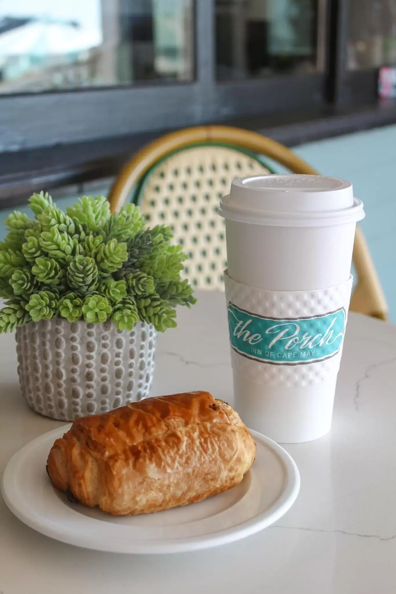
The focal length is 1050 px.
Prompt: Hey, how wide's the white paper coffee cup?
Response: For the white paper coffee cup, the width is 8.1 cm.

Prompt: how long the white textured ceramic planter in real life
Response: The longest visible dimension of the white textured ceramic planter is 9.6 cm.

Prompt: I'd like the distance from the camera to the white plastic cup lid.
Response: The camera's distance to the white plastic cup lid comes out to 68.2 cm.

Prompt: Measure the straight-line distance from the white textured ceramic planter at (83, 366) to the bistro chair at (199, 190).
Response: The direct distance between the white textured ceramic planter at (83, 366) and the bistro chair at (199, 190) works out to 72.7 cm.

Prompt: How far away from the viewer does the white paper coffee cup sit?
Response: The depth of the white paper coffee cup is 69.9 cm.

